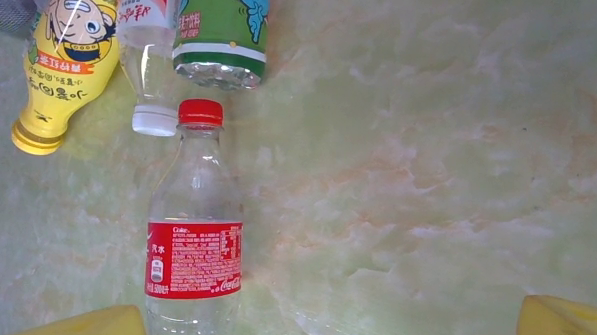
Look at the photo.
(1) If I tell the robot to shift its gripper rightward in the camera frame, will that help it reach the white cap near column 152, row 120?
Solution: no
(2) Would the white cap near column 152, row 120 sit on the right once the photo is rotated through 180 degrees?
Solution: yes
